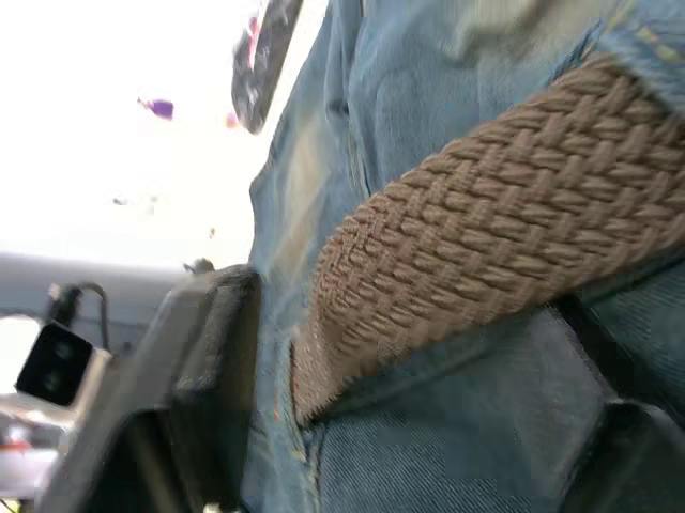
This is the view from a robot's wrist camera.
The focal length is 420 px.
Measured from the camera, the closer of pixel (138, 208) and pixel (345, 439) is pixel (345, 439).
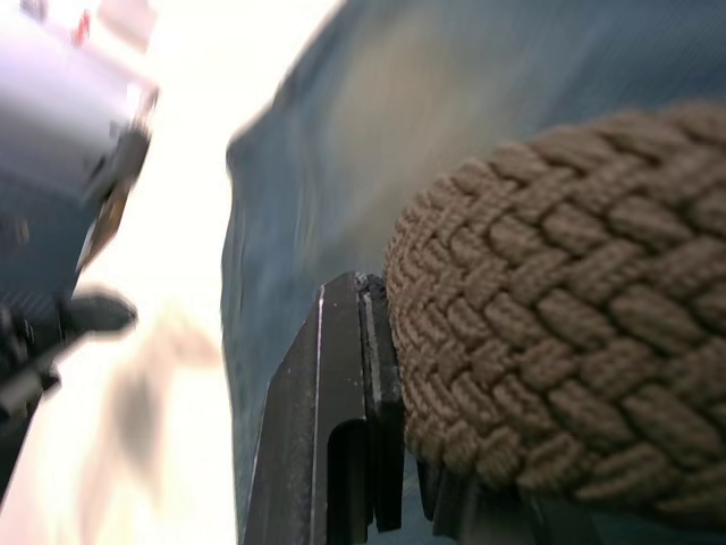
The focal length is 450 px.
Measured from the camera, the closer of pixel (27, 303) and pixel (141, 357) is pixel (27, 303).
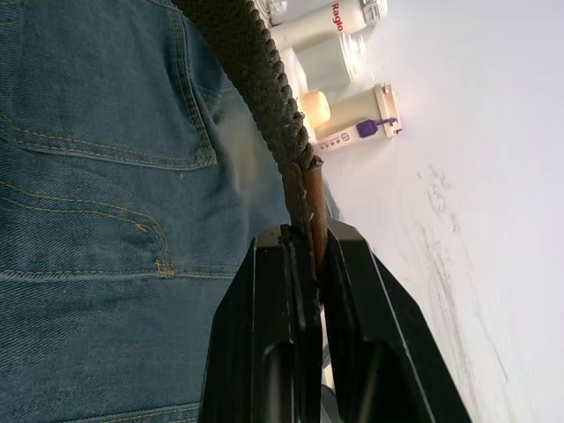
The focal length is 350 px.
Measured from the camera, the closer of pixel (214, 246) and pixel (166, 348) is pixel (166, 348).
